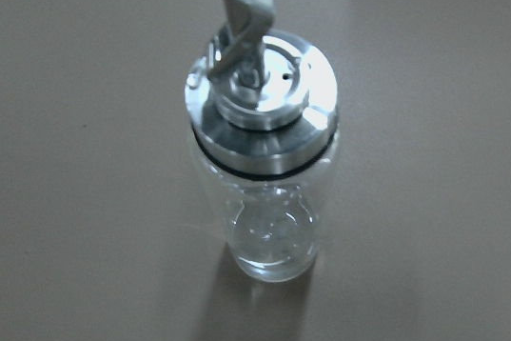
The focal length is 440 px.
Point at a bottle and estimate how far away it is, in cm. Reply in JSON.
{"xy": [261, 91], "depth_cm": 13.6}
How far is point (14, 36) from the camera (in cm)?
34.8
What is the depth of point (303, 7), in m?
0.375
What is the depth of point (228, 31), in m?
0.121
